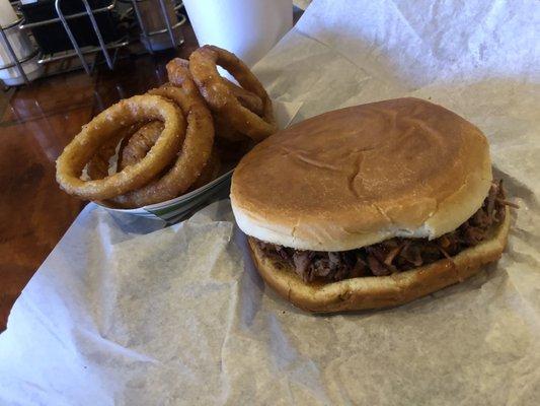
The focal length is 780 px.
Q1. Verify: width of the brisket sandwich at (371, 206) > 0.2 metres? Answer yes or no.
A1. no

Q2. How far does the onion ring at (107, 132) extend at its longest? Give it in m.
A2. 0.073 metres

Q3. What's the span of the shredded brisket meat at (393, 248) along its longest direction? Give it in m.
A3. 0.113 metres

Q4. How far is the stack of onion rings at (168, 135) from me, looking through this camera? Give it in m.
A4. 0.395 metres

Q5. Distance from camera: which is greater, the onion ring at (107, 132) or the brisket sandwich at (371, 206)?
A5. the onion ring

